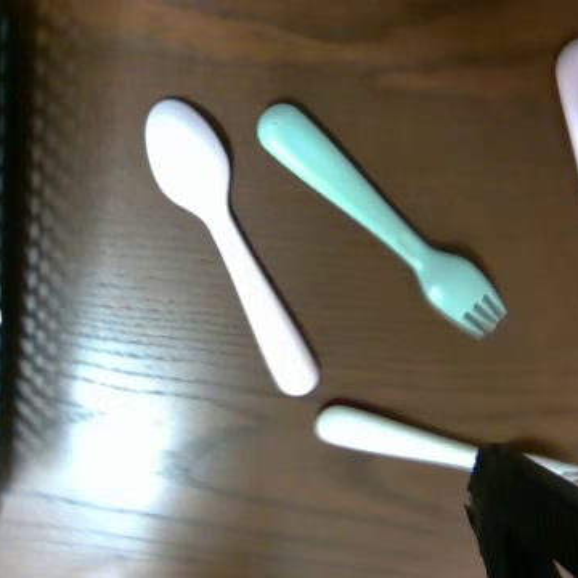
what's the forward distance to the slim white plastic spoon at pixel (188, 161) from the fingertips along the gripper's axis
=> Around 17.0 centimetres
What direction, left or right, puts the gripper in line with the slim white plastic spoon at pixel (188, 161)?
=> Left
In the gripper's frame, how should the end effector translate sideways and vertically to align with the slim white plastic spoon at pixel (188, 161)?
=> Left by 1.6 centimetres, up by 2.4 centimetres
